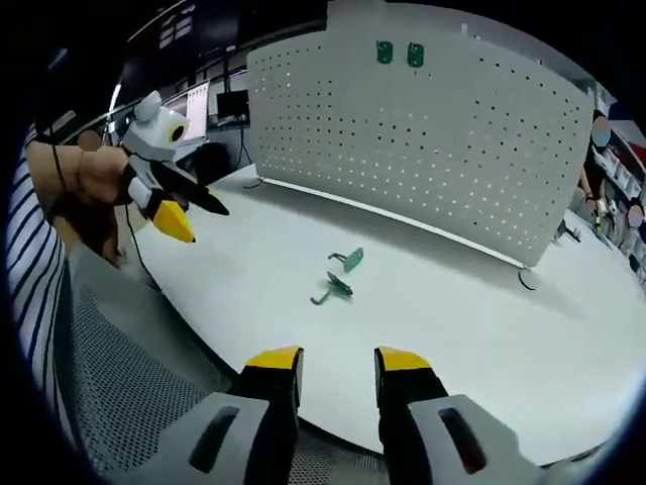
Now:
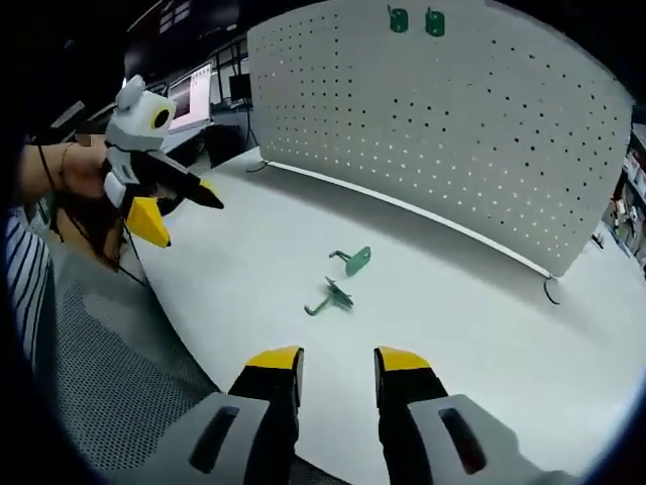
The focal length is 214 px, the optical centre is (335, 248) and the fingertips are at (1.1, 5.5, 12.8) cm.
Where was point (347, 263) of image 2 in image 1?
[344, 263]
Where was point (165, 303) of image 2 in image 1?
[175, 303]
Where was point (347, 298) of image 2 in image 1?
[347, 289]
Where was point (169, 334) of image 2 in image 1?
[180, 330]
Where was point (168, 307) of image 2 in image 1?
[179, 306]
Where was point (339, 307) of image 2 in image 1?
[340, 298]
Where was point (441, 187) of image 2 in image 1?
[420, 196]
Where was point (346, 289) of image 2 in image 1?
[346, 281]
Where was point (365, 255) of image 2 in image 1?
[359, 255]
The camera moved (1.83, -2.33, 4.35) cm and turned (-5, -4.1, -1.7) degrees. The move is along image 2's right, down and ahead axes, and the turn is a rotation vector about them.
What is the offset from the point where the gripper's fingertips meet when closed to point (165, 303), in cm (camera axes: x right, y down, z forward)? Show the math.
In image 1: (175, 303)
Lens distortion: too large to triangulate
Depth: about 21.7 cm
Right of the camera: about -23.5 cm
Down from the camera: about 7.6 cm
From the fingertips = (right, down, depth) - fingertips = (-23.5, 7.6, 21.7) - (1.1, 5.5, 12.8) = (-24.6, 2.1, 8.9) cm
If I closed now, would that point be between the fingertips? no
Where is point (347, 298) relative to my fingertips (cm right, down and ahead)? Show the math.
In image 1: (347, 289)
Lens distortion: small
Without the rotation = (347, 289) rotated by (5, 4.1, 1.7) degrees = (361, 271)
Shift in y = 271 - 298 = -27 px
Pixels from centre = 271 - 248 = 23 px
Depth = (focal length * move down - pixels from centre * move ahead) / shift = (214 * (-2.33) - 23 * 4.35) / (-27) = (-498.62 - 100.05) / (-27) = -598.67 / (-27) = 22.2 cm
Right of the camera = (x - centre x) * depth / focal length = (347 - 335) * 22.2 / 214 = 1.2 cm
Down from the camera = (y - centre y) * depth / focal length = (298 - 248) * 22.2 / 214 = 5.2 cm
From the fingertips = (right, down, depth) - fingertips = (1.2, 5.2, 22.2) - (1.1, 5.5, 12.8) = (0.1, -0.3, 9.4) cm
If I closed now, would that point be between the fingertips? no
